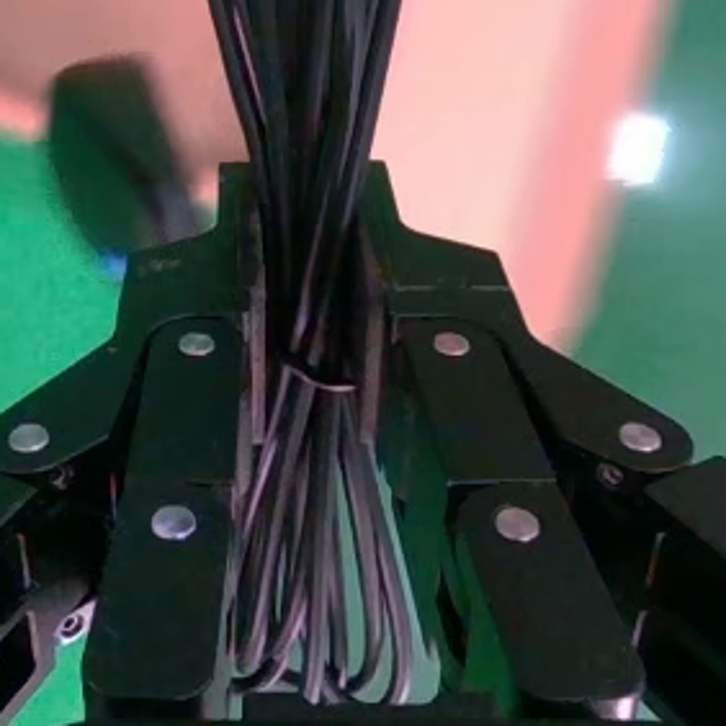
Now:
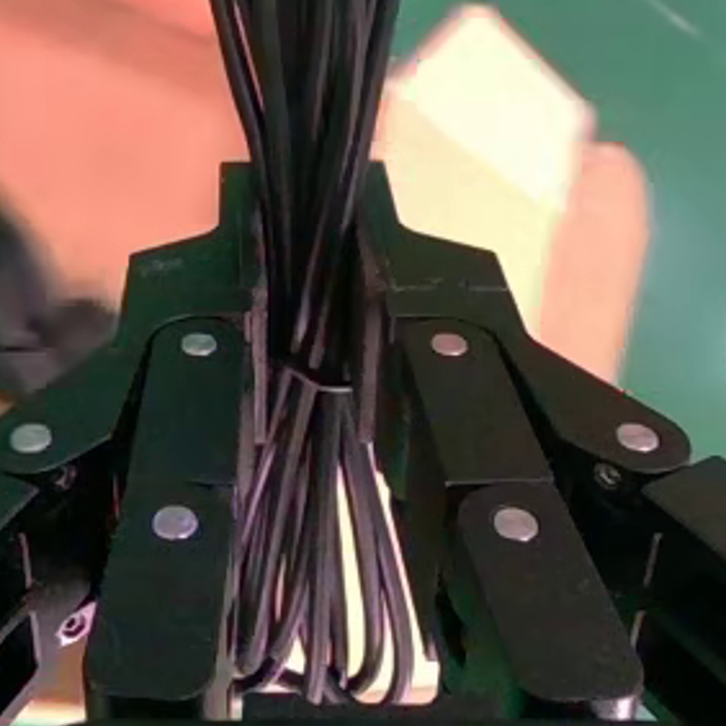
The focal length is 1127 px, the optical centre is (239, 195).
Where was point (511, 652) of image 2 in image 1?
on the gripper
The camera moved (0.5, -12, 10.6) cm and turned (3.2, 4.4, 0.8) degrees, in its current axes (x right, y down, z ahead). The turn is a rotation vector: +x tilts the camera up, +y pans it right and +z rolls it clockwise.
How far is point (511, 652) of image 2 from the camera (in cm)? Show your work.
Same point in image 1: it moves with the camera, so can't triangulate
Depth by eye: about 7.5 cm
